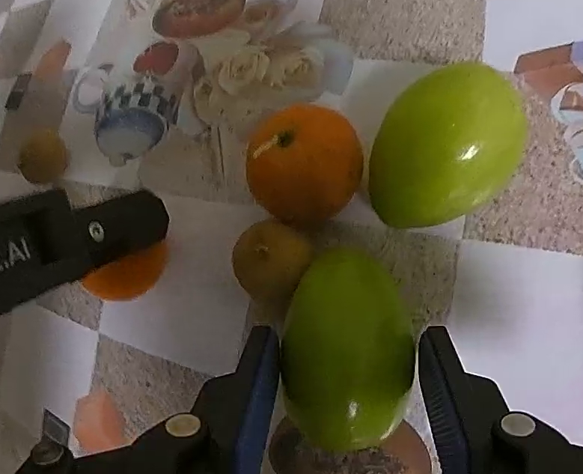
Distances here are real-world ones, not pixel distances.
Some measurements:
Between the point at (122, 13) and the point at (406, 303), the distance is 0.211 m.
Of the point at (87, 102) and the green mango at (347, 350), the one nearer the lens is the green mango at (347, 350).
The z-distance from the camera to the point at (80, 65) is 0.223 m.
Depth comparison of the point at (58, 10) and the point at (562, 82): the farther is the point at (58, 10).
The direct distance between the green mango at (347, 350) and the point at (87, 102) works out to 0.185 m.
From the viewpoint of this photo, the point at (149, 448) is 0.073 m away.
